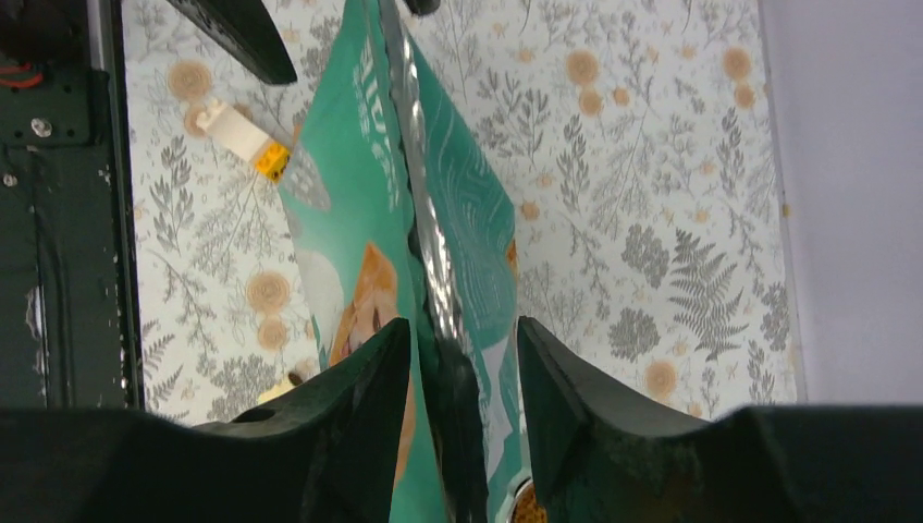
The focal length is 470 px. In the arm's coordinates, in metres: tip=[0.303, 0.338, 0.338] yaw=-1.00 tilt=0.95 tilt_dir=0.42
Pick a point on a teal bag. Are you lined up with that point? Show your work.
Teal bag: pixel (347, 201)
Going straight down, the gripper lands at: (463, 324)
Gap right in the image ≈ -0.041 m
Gap up in the image ≈ 0.055 m
Image right, in the arm's axes = (cos(yaw), sin(yaw)) = (cos(-1.00), sin(-1.00)) = (0.540, -0.841)
Image up, in the arm's axes = (-sin(yaw), cos(yaw)) = (0.841, 0.540)
Move = gap right × image right + gap up × image up = -0.041 × (0.540, -0.841) + 0.055 × (0.841, 0.540) = (0.024, 0.064) m
Goal = tip + move = (0.303, 0.338) + (0.024, 0.064) = (0.327, 0.402) m
Length of the move = √(0.024² + 0.064²) = 0.068 m
Lined up (within 0.02 m)? 0.068 ≥ 0.02, so no
